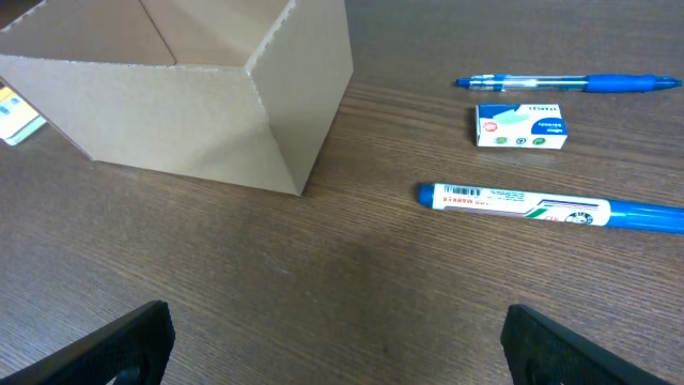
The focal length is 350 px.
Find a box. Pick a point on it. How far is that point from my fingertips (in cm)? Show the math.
Where the fingertips would meet: at (338, 318), depth ≈ 9.5 cm
Box: at (188, 87), depth ≈ 16.9 cm
Ahead = object depth - fingertip depth = 16.9 - 9.5 = 7.4 cm
Right of the fingertips ≈ -7.3 cm
Down from the fingertips ≈ -8.6 cm
Straight-line distance = sqrt(ahead^2 + right^2 + down^2) = sqrt(7.4^2 + (-7.3)^2 + (-8.6)^2) = 13.5 cm
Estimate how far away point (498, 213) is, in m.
0.202
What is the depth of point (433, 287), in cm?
19.2
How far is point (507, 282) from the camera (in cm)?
18.7
